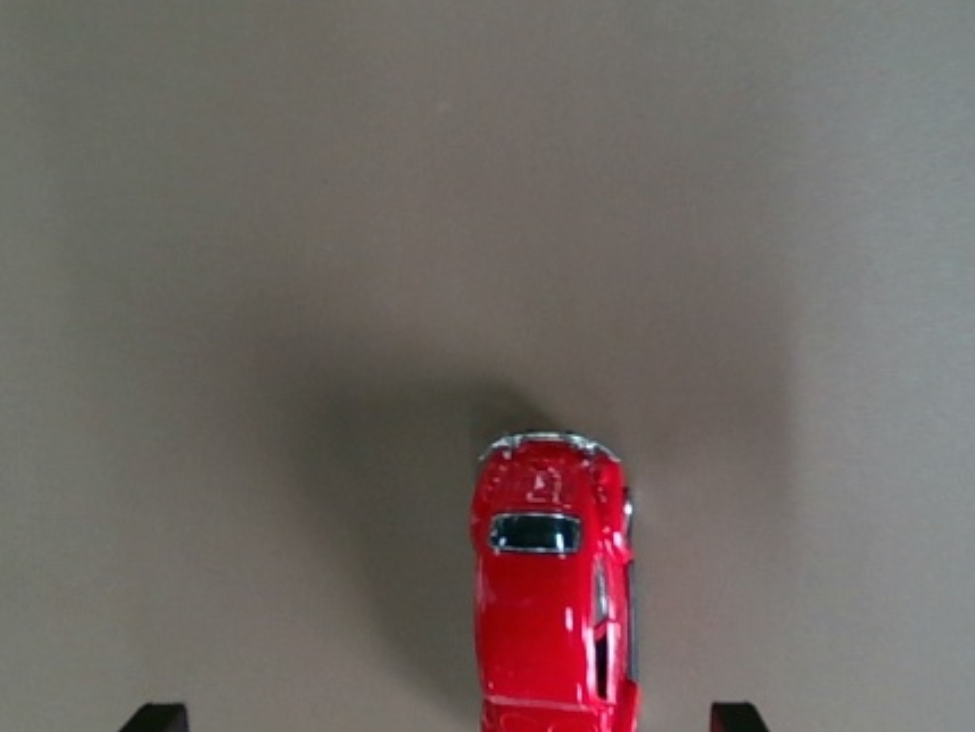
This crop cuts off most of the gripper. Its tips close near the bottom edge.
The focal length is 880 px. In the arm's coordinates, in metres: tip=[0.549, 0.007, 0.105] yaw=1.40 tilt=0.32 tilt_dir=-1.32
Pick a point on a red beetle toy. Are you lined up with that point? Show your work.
Red beetle toy: pixel (553, 610)
Going straight down, the gripper lands at: (544, 568)
Gap right in the picture ≈ 0.002 m
Gap up in the picture ≈ -0.012 m
Picture right, in the arm's axes = (cos(yaw), sin(yaw)) = (cos(1.40), sin(1.40)) = (0.170, 0.985)
Picture up, in the arm's axes = (-sin(yaw), cos(yaw)) = (-0.985, 0.170)
Move = gap right · picture right + gap up · picture up = 0.002 · (0.170, 0.985) + (-0.012) · (-0.985, 0.170) = (0.012, 0.000) m
Goal = tip + move = (0.549, 0.007) + (0.012, 0.000) = (0.561, 0.007) m
Length of the move = √(0.012² + 0.000²) = 0.012 m
Lined up (within 0.02 m)? 0.012 < 0.02, so yes
